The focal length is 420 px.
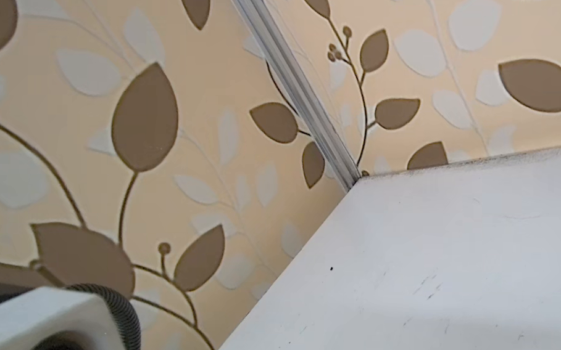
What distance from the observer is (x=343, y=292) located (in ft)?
1.826

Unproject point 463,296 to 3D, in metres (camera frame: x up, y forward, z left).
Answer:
(-0.122, 0.409, -0.195)

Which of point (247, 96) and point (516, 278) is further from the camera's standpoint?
point (247, 96)

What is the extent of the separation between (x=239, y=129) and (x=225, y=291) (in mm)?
261

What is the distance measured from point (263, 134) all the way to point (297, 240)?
0.629 ft

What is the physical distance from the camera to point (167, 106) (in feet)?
2.384

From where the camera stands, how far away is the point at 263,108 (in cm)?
82.3

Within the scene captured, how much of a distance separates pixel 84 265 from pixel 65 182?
101 mm

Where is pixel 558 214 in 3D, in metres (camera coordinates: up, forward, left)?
(-0.037, 0.413, -0.317)

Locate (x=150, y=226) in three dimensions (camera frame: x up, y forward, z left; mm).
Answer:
(-75, 688, 175)

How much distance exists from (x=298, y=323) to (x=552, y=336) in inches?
13.32

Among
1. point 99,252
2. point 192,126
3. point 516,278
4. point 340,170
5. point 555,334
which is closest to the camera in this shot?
point 555,334

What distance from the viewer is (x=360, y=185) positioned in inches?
32.02

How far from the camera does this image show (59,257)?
2.049 ft

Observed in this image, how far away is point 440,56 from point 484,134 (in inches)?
5.33

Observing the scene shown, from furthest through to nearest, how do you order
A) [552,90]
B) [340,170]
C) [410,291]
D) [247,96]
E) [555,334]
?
[340,170] > [247,96] > [552,90] > [410,291] > [555,334]

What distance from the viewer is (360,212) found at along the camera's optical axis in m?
0.720

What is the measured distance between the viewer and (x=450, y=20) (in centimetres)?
57.7

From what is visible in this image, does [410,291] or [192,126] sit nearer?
[410,291]

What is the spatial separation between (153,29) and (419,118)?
42.0 cm

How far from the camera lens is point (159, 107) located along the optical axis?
721 millimetres

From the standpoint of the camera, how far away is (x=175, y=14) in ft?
2.483
